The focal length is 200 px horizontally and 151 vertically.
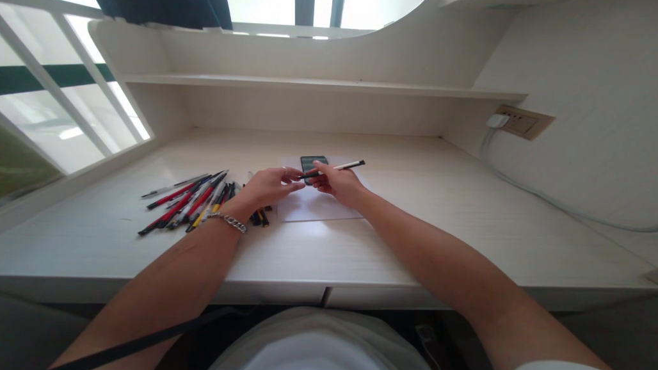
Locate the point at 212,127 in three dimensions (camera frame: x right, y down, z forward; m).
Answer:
(-0.475, -0.313, 0.753)

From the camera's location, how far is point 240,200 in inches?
11.44

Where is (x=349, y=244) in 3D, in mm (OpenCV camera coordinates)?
(32, 125, 336)

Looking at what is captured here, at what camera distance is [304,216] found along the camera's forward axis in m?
0.374

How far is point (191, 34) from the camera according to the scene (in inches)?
20.13

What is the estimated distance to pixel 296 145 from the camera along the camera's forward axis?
2.861ft

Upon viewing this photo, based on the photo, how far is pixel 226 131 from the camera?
77.8 cm

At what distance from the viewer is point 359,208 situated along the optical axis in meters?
0.348

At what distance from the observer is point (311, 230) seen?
34.9 centimetres

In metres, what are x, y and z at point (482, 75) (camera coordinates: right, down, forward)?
(0.480, -0.456, 0.626)

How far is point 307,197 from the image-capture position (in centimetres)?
42.8

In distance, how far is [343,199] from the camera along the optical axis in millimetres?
362
